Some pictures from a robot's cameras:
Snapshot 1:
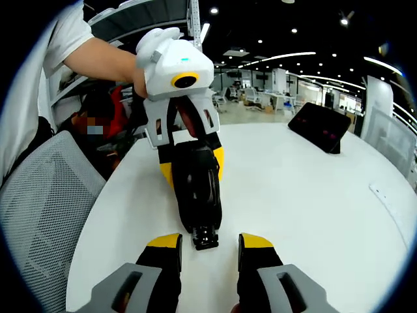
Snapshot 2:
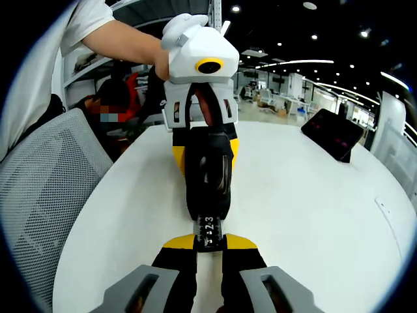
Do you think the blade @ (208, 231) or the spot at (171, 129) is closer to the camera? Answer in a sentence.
From the camera's viewpoint, the closer of the blade @ (208, 231) and the spot at (171, 129) is the blade @ (208, 231).
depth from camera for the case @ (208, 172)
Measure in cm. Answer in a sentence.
The case @ (208, 172) has a depth from the camera of 12.3 centimetres.
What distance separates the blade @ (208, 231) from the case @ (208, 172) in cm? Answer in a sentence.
The vector from the blade @ (208, 231) to the case @ (208, 172) has a length of 5.7 centimetres.
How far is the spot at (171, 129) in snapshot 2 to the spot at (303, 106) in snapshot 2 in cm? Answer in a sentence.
A straight line from the spot at (171, 129) in snapshot 2 to the spot at (303, 106) in snapshot 2 would be 458.0 centimetres long.
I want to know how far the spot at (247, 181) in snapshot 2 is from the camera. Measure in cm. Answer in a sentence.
The spot at (247, 181) in snapshot 2 has a depth from the camera of 20.7 centimetres.
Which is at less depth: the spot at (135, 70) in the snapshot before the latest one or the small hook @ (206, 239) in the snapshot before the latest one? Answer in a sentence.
Of the spot at (135, 70) in the snapshot before the latest one and the small hook @ (206, 239) in the snapshot before the latest one, the one in front from the camera's view is the small hook @ (206, 239) in the snapshot before the latest one.
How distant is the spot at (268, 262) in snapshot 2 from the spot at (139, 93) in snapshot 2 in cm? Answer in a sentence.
The Euclidean distance from the spot at (139, 93) in snapshot 2 to the spot at (268, 262) in snapshot 2 measures 129.1 centimetres.
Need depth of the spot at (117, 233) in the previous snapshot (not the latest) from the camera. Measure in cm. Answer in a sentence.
The range from the camera to the spot at (117, 233) in the previous snapshot (not the latest) is 14.1 centimetres.
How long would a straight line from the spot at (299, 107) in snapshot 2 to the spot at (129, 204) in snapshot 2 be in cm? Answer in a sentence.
A straight line from the spot at (299, 107) in snapshot 2 to the spot at (129, 204) in snapshot 2 would be 456.3 centimetres long.
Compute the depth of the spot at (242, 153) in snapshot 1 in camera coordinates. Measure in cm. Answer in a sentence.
The depth of the spot at (242, 153) in snapshot 1 is 31.5 centimetres.
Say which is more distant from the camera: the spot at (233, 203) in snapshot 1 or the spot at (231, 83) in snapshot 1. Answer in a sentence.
Comparing the spot at (231, 83) in snapshot 1 and the spot at (233, 203) in snapshot 1, the more distant object is the spot at (231, 83) in snapshot 1.
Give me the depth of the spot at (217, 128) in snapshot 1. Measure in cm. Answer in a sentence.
The spot at (217, 128) in snapshot 1 has a depth from the camera of 18.3 centimetres.
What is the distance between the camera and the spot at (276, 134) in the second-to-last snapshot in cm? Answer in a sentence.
The estimated depth of the spot at (276, 134) in the second-to-last snapshot from the camera is 41.6 centimetres.
